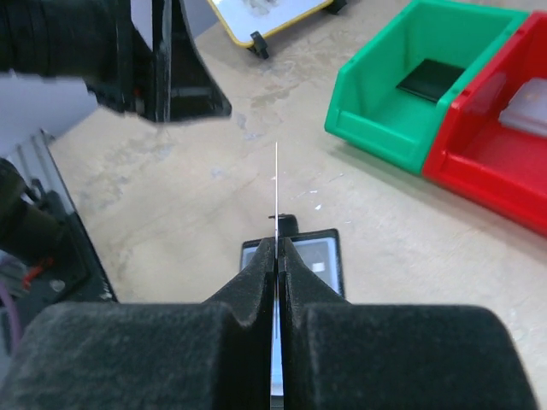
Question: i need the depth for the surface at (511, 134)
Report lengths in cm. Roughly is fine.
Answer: roughly 34 centimetres

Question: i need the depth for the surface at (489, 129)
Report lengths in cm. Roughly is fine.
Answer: roughly 35 centimetres

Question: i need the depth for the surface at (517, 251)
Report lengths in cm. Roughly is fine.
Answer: roughly 28 centimetres

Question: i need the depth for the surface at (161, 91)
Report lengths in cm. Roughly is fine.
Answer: roughly 24 centimetres

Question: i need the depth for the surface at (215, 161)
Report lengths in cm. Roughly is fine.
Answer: roughly 45 centimetres

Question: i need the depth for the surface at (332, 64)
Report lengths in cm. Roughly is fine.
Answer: roughly 49 centimetres

